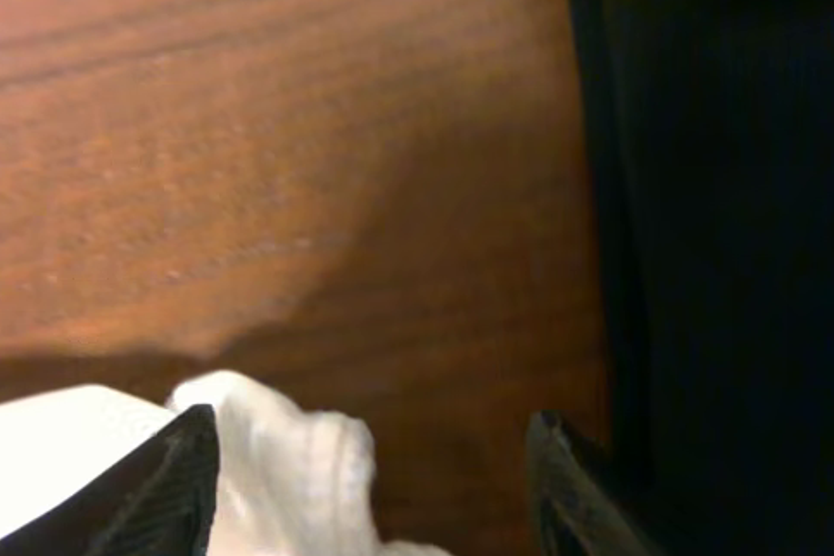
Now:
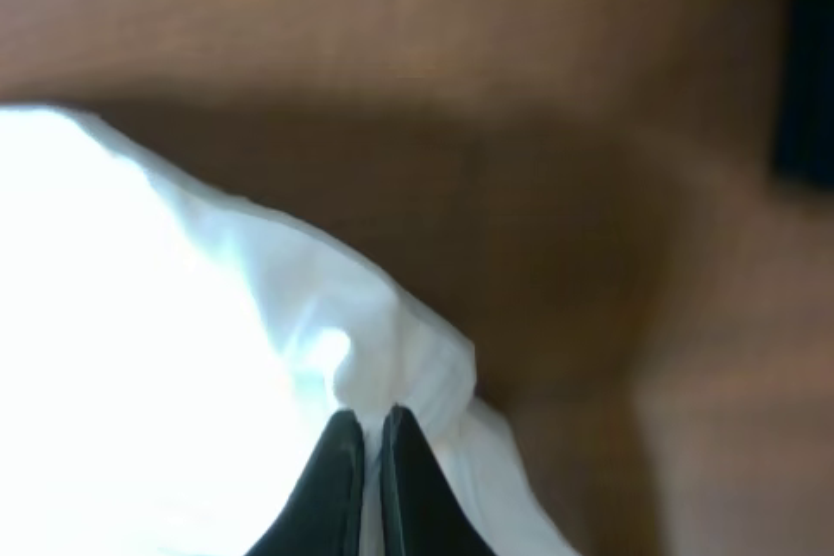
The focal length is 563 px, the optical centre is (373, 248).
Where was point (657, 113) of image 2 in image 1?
[453, 413]
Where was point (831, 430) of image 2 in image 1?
out of view
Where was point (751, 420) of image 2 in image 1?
out of view
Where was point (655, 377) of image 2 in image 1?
out of view
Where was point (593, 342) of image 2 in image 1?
out of view
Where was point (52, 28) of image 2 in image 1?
out of view
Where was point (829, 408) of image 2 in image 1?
out of view
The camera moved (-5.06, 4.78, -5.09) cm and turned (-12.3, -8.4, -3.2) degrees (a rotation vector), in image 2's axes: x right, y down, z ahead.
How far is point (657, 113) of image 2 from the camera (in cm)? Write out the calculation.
Match in image 1: (453, 413)
Lens distortion: small
With the camera's turn undone = (453, 413) rotated by (12.3, 8.4, 3.2) degrees = (529, 297)
Parallax in y = 297 - 113 = 184 px
Pixels from centre = 297 - 248 = 49 px
Depth = (focal length * move down - pixels from centre * move ahead) / parallax = (563 * 4.78 - 49 * (-5.09)) / 184 = (2691.14 - (-249.41)) / 184 = 2940.55 / 184 = 16.0 cm
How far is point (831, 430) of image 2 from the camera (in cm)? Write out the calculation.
Match in image 1: out of view, so can't triangulate
Depth: about 14.9 cm
